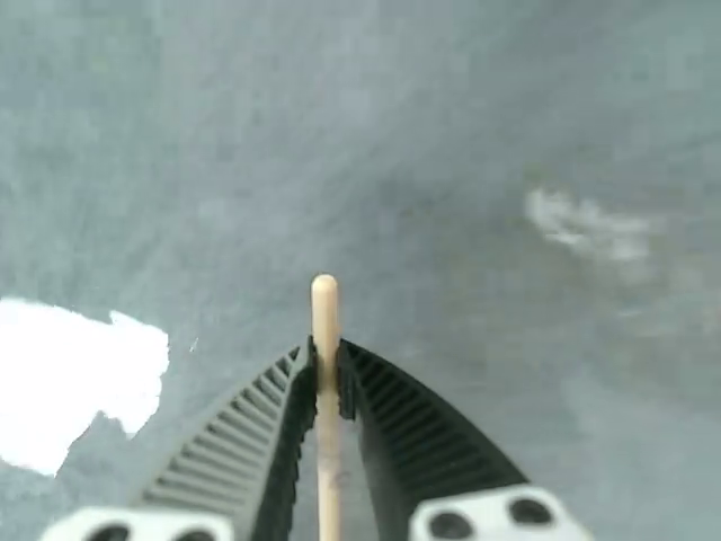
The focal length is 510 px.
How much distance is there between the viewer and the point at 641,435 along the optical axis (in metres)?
0.19

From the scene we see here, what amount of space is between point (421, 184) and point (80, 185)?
0.11 metres

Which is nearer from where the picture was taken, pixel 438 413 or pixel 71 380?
pixel 438 413

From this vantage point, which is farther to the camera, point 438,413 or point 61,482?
point 61,482

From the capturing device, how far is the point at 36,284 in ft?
0.57

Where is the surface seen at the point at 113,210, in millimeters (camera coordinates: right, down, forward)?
(-78, -18, 171)

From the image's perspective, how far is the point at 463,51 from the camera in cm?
15.8

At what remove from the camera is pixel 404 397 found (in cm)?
10.4

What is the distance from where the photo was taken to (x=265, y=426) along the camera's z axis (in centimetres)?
9.6

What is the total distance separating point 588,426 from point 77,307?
0.606ft

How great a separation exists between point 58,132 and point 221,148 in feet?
0.16

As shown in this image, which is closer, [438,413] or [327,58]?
[438,413]

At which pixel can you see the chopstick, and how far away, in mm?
(325, 373), 129 mm

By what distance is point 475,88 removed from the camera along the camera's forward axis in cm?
16.3

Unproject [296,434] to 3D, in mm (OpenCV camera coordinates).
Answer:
(-11, 35, 105)

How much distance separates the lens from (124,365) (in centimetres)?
17.7

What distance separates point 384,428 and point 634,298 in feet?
0.38

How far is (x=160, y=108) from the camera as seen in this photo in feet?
0.51
